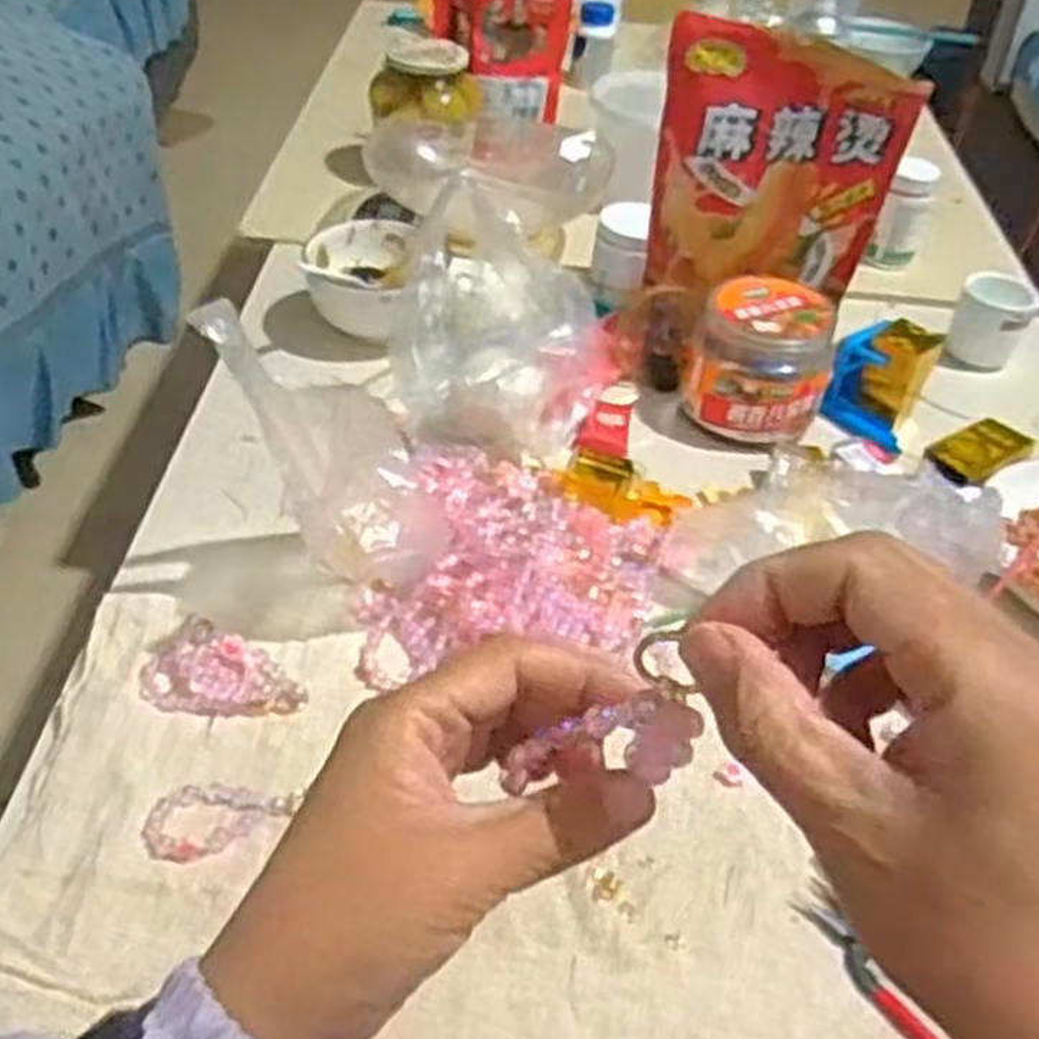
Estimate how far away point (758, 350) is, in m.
0.85
